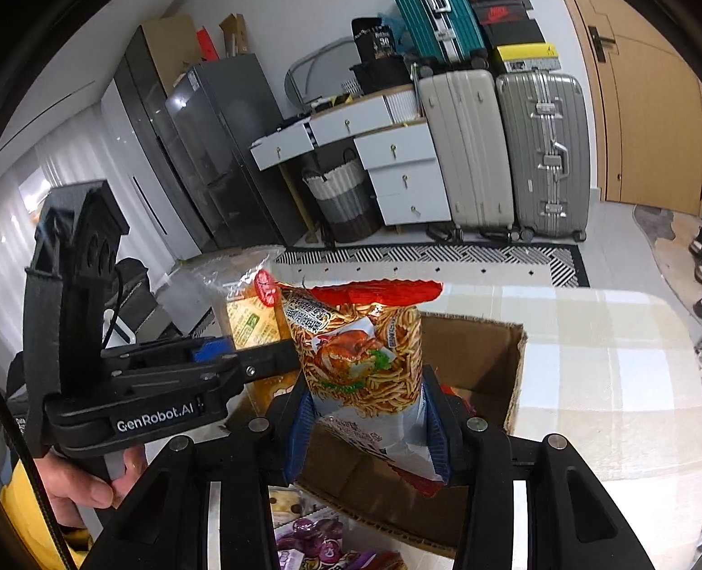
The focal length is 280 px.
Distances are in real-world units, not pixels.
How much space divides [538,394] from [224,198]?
2365 millimetres

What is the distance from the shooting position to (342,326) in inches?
3.37

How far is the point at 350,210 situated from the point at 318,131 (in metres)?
0.531

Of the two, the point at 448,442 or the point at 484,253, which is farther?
the point at 484,253

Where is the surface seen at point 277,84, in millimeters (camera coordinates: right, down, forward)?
(-591, -1565, 1693)

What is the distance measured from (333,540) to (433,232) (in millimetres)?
1502

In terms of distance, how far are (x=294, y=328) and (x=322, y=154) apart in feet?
5.825

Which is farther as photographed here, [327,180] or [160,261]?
[160,261]

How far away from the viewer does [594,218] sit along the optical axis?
110.5 centimetres

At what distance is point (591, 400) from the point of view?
186 millimetres

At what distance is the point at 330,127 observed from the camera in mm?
1293

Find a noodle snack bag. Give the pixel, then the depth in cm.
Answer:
[360,349], 8.3 cm

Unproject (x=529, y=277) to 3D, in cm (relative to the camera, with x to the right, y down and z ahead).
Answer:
(75.7, -4.5, 101.0)

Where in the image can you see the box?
[512, 376]

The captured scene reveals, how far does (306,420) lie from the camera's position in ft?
0.300

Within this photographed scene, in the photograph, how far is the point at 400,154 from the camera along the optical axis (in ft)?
4.180

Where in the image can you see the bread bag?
(245, 308)

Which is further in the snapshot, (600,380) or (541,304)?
(541,304)

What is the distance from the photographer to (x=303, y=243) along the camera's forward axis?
6.857 ft

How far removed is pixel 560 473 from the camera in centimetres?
4.5
